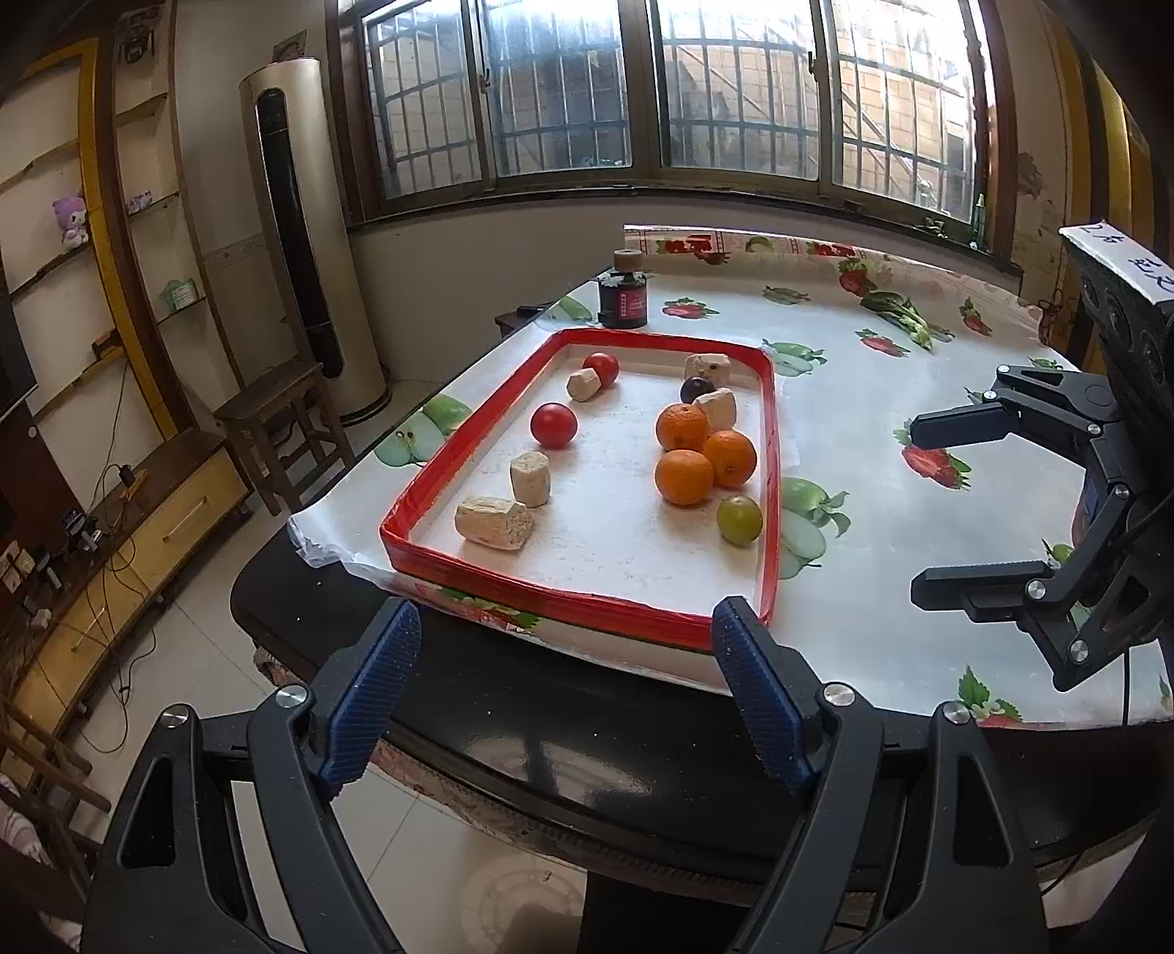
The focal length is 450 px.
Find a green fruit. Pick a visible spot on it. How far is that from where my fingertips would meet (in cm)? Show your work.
Where the fingertips would meet: pixel (563, 599), depth ≈ 13.1 cm
Green fruit: pixel (739, 518), depth ≈ 23.1 cm
Ahead = object depth − fingertip depth = 23.1 − 13.1 = 10.0 cm
Right of the fingertips ≈ 9.5 cm
Down from the fingertips ≈ -1.5 cm
Straight-line distance = √(ahead² + right² + down²) = √(10.0² + 9.5² + (-1.5)²) = 13.9 cm
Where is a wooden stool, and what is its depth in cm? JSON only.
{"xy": [279, 389], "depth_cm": 127.0}
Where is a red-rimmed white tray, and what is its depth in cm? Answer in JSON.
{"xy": [613, 558], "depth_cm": 24.2}
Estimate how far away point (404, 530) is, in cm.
24.9
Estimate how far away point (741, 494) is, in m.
0.274
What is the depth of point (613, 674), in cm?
18.4
